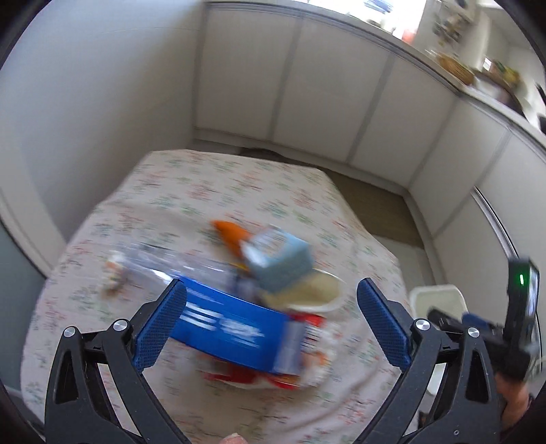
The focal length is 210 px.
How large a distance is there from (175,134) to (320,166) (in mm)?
720

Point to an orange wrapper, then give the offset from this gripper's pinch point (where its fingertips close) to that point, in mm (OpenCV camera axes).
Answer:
(229, 232), offset (-64, -22, 175)

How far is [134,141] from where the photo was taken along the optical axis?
52.9cm

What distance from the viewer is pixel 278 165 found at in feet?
1.569

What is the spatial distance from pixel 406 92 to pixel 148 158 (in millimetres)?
1007

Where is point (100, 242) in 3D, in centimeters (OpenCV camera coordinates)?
(-28.5, 3.1, 26.1)

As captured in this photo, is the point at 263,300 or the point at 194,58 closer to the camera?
the point at 263,300

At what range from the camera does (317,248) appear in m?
0.351

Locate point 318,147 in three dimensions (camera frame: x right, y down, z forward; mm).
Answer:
(218, -365, 947)

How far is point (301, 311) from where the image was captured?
0.196m

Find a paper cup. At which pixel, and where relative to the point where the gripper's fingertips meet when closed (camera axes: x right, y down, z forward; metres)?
(307, 294), offset (0.037, 0.039, 0.080)

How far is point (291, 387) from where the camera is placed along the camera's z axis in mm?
150

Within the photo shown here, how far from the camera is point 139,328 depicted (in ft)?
0.203

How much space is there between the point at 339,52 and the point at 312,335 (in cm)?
92.0

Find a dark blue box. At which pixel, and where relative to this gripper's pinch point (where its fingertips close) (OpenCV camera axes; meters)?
[232,328], offset (-0.032, 0.049, 0.021)

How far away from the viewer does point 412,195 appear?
94.9 centimetres

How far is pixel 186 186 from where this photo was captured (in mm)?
374

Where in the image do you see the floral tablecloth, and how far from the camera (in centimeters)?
(212, 191), 37.6 centimeters

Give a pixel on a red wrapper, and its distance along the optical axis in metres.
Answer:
(246, 376), 0.169 metres

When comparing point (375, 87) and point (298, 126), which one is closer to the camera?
point (375, 87)

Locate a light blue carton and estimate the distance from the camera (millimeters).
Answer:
[280,260], 176 millimeters

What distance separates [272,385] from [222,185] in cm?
34.3

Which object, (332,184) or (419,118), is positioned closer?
(332,184)
